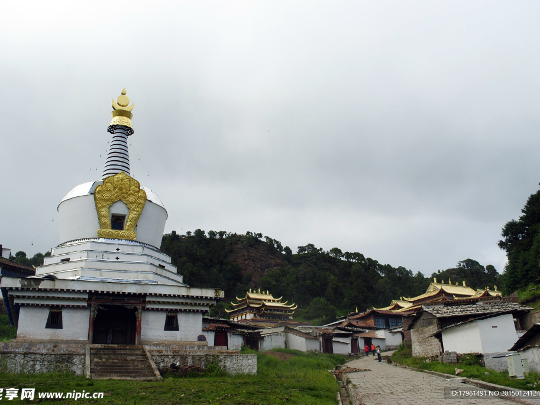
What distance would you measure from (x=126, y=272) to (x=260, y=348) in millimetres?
16214

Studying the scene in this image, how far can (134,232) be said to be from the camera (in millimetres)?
23735

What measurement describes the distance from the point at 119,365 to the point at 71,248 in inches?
368

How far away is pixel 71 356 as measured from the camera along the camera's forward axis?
15.4 meters

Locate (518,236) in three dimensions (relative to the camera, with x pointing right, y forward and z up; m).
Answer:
(30.24, 52.12, -4.11)

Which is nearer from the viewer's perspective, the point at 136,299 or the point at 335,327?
the point at 136,299

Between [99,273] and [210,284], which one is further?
[210,284]

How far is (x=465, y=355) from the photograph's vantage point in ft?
61.6

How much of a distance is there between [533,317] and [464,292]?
26.1 m

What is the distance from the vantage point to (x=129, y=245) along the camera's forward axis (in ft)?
74.7

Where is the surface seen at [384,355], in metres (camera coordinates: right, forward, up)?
(9.60, 36.32, -12.84)

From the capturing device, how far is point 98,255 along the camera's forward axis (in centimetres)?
2194

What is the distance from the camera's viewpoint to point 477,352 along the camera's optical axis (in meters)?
18.5

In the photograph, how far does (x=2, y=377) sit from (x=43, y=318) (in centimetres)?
543

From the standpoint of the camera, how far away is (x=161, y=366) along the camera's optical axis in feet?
53.2

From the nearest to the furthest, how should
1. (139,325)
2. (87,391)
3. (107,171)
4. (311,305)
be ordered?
1. (87,391)
2. (139,325)
3. (107,171)
4. (311,305)

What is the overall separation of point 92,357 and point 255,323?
37639 millimetres

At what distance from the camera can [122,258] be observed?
22269mm

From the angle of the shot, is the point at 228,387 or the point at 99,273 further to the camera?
the point at 99,273

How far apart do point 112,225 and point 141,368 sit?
34.7 ft

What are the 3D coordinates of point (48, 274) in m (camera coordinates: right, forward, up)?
(-10.93, 21.78, -3.57)

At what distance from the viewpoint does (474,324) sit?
19077 millimetres

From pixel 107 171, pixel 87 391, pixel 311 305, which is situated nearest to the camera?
pixel 87 391
